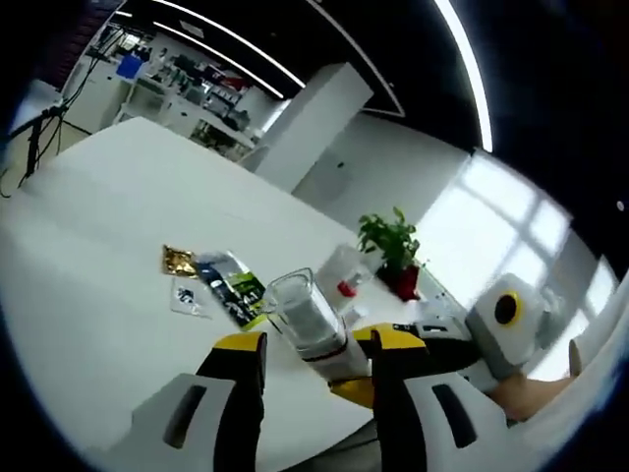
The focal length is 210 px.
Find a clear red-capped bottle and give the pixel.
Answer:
[347, 290]

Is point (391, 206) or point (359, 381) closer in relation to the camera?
point (359, 381)

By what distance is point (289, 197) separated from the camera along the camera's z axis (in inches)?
49.17

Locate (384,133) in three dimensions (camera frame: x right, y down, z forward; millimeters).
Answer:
(1176, -1820, 3254)

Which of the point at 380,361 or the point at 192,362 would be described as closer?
the point at 380,361

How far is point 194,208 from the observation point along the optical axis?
0.44 metres

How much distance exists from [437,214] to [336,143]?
249.8cm

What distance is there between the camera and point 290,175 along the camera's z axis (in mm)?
3138

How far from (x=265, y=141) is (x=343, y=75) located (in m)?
1.57

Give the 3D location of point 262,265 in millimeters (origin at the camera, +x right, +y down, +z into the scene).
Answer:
(-128, 67, 463)

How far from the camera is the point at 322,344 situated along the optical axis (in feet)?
0.30

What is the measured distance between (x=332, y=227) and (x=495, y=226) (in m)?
2.08

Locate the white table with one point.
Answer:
(108, 196)

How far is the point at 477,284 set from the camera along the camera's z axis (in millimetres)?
1815

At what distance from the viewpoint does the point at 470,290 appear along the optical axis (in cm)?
185.2

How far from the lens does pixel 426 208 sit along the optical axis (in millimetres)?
2484

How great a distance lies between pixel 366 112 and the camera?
369.1 centimetres

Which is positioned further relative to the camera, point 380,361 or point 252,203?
point 252,203

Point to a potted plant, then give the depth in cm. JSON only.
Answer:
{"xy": [392, 246], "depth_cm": 99.6}

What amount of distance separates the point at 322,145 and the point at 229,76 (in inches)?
141.84
